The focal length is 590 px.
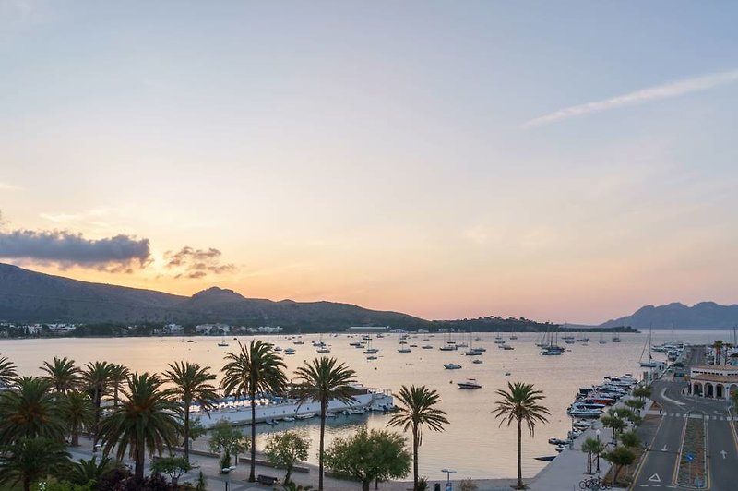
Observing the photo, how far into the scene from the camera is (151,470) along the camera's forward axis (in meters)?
45.7

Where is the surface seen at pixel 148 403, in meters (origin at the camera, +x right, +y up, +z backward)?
(-14.66, -10.50, -39.28)

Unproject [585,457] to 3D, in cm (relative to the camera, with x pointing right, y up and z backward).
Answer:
(2333, -2283, -6384)

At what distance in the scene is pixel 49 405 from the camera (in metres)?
42.9

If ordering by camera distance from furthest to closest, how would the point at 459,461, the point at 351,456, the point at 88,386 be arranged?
the point at 459,461 → the point at 88,386 → the point at 351,456

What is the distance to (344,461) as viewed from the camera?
46.4 m

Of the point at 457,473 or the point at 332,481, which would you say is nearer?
the point at 332,481

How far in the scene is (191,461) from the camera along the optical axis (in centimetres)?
5712

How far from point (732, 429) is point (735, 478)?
31.3m

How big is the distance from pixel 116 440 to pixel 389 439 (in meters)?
20.3

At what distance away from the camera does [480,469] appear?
73.9 metres

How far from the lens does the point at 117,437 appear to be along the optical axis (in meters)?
38.5

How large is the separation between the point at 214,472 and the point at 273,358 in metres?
11.7

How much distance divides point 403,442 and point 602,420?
3743 cm

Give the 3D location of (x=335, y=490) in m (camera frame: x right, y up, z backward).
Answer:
(-2.71, -19.71, -47.62)

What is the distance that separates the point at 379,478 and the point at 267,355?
13653 millimetres

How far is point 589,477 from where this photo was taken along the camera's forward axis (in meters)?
53.6

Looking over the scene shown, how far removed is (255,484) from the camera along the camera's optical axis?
4841 centimetres

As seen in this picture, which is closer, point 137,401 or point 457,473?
point 137,401

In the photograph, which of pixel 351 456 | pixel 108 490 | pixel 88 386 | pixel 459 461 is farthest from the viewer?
pixel 459 461

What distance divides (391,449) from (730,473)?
32.7 meters

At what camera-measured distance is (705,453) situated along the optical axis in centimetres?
6241

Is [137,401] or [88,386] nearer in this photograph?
[137,401]
